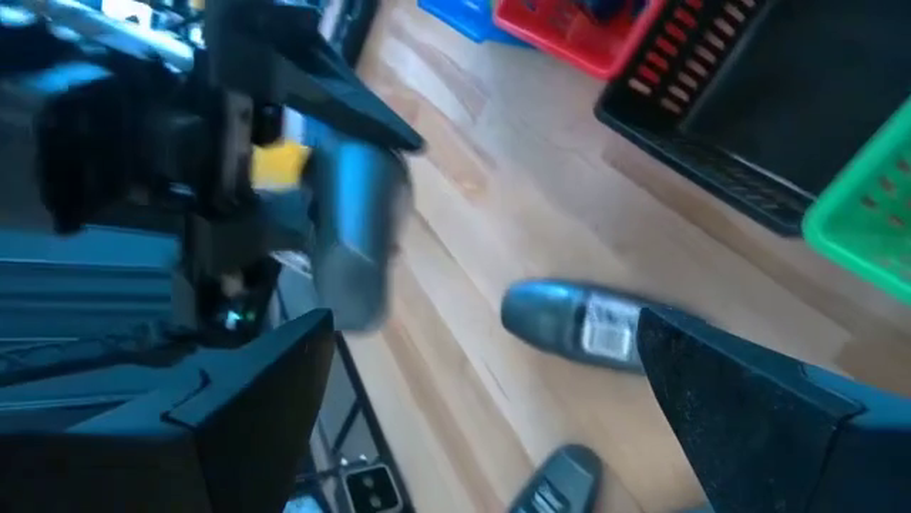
how far in front of the tool tip is the blue basket at pixel (476, 29), along the approach -> About 26.4 cm.
side-to-side offset of the green basket at pixel (859, 215) from fingertips -> Right 12.6 cm.
How far past the fingertips, in the pointing direction, is the green basket at pixel (859, 215)? -> About 5.4 cm.
Along the tool's up/down axis, how far is the blue basket at pixel (476, 29) from the gripper's pointing line? -> Up 9.1 cm.
